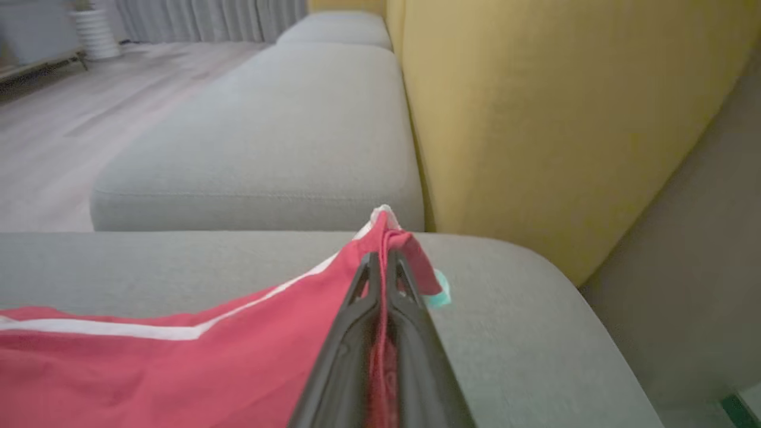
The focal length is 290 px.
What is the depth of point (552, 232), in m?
0.449
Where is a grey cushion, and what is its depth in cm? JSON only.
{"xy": [281, 153], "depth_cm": 48.9}
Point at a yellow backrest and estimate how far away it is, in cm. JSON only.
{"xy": [566, 91], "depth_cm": 31.1}
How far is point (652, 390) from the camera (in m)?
0.467
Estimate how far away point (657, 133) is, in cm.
33.9
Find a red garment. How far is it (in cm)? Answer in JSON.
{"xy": [159, 364], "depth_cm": 17.0}
